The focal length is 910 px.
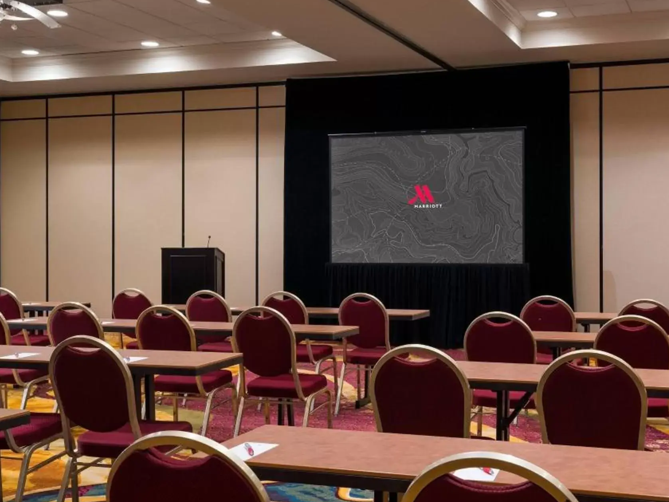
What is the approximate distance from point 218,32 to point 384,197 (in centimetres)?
279

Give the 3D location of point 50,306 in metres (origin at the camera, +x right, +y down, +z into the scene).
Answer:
(-2.69, 0.53, 8.82)

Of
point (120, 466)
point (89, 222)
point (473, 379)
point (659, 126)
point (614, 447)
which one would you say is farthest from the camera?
point (89, 222)

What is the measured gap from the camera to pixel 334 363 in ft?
23.3

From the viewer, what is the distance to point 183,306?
9.63 metres

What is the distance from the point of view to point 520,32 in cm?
1003

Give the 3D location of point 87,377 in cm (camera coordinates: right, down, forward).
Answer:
(-107, 55, 400)

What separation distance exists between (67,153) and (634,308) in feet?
31.1

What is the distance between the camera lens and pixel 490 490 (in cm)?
184

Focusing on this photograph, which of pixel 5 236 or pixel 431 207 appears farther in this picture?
pixel 5 236

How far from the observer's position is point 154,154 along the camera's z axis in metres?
13.0

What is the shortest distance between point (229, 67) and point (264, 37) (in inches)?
28.5

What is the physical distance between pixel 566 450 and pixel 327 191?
9091 millimetres

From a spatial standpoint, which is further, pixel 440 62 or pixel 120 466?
pixel 440 62

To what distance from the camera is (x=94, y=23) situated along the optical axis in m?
10.3

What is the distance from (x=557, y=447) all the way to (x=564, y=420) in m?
0.77

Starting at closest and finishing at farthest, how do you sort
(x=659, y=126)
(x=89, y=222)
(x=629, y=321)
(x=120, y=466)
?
(x=120, y=466), (x=629, y=321), (x=659, y=126), (x=89, y=222)

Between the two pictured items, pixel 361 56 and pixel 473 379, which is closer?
pixel 473 379

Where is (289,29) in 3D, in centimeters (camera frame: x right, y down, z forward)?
(-45, -226, 933)

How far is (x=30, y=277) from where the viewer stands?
13802 mm

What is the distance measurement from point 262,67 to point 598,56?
406 cm

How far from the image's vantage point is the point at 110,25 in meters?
10.4

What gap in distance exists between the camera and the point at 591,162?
10776 millimetres
